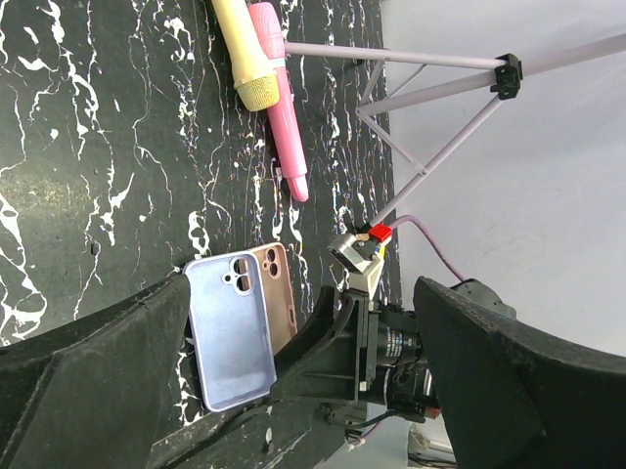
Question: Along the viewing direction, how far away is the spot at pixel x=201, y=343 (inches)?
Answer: About 14.7 in.

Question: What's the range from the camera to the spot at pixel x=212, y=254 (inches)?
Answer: About 15.5 in.

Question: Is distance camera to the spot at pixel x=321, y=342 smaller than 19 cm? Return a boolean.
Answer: false

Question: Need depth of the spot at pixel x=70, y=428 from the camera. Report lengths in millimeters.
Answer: Estimated at 74 mm.

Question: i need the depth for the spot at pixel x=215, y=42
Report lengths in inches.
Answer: The camera is 16.3 in from the spot at pixel x=215, y=42.

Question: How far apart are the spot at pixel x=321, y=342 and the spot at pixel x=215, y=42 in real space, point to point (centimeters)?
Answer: 33.5 cm or so.

